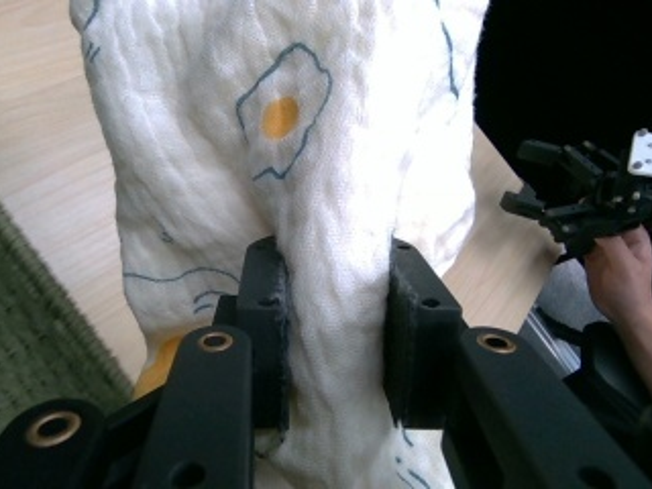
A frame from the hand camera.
the cloth at x=286, y=174 distance from lens = 91 millimetres
the spot at x=351, y=414 depth (from camera) = 90 millimetres
the spot at x=410, y=467 camera depth = 101 millimetres
